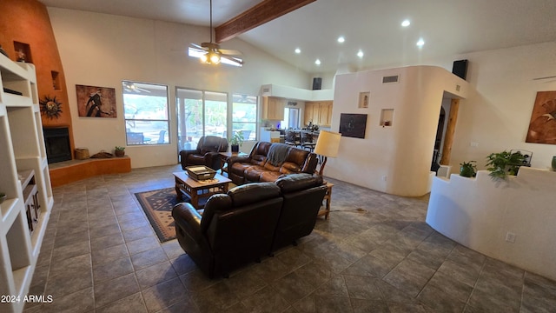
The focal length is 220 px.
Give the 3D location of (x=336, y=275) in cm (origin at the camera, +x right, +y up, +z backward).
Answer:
(60, -121, -226)

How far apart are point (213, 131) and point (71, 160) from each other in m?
3.62

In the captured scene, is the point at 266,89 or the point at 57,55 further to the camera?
the point at 266,89

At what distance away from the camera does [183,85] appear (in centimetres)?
652

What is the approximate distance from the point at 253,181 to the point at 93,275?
8.68 feet

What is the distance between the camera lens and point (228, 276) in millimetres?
2158

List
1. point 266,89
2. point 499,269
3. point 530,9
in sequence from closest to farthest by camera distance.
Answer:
point 499,269 < point 530,9 < point 266,89

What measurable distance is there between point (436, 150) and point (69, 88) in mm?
9457

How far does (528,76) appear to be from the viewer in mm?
5062

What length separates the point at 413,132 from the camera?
4570 millimetres

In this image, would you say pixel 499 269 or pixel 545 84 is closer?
pixel 499 269

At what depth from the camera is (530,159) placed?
5.20m

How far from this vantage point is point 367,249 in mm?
2730

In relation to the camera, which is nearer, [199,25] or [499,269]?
[499,269]

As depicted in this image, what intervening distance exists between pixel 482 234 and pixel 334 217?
6.02 ft

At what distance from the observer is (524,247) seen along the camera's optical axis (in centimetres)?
249

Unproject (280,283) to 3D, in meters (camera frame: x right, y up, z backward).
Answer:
(0.02, -1.21, -2.10)

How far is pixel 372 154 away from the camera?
200 inches

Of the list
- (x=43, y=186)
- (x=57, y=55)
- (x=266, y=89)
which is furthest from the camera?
(x=266, y=89)

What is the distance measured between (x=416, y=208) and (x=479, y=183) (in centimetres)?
151

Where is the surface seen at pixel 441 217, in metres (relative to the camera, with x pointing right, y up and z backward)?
(2.39, -0.89, -3.23)

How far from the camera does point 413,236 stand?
3.10m

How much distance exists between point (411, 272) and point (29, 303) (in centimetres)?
348
